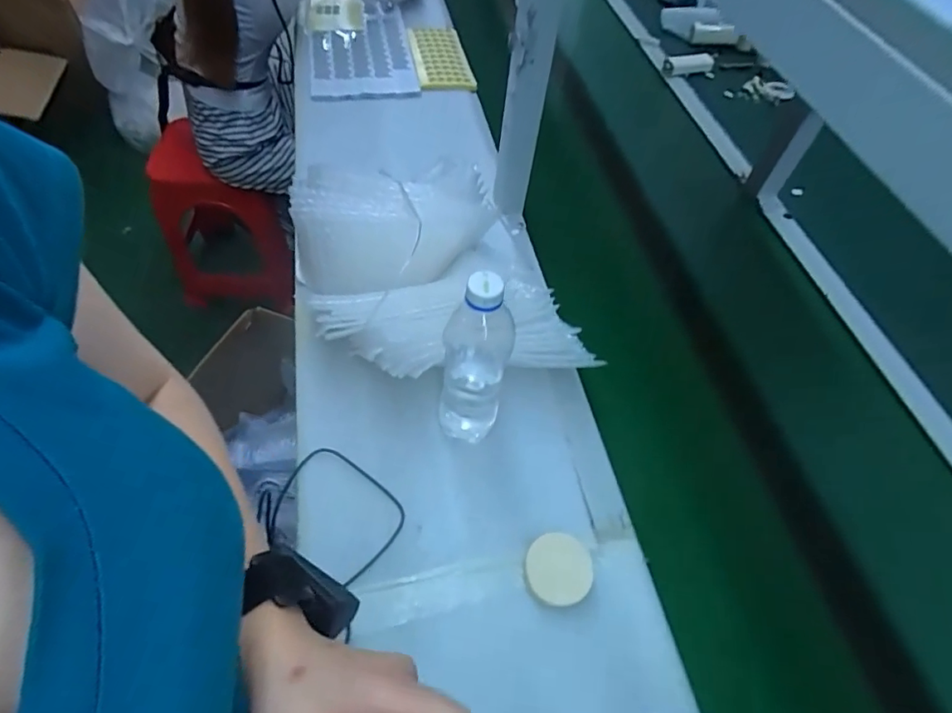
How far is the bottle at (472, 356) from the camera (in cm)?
50.7
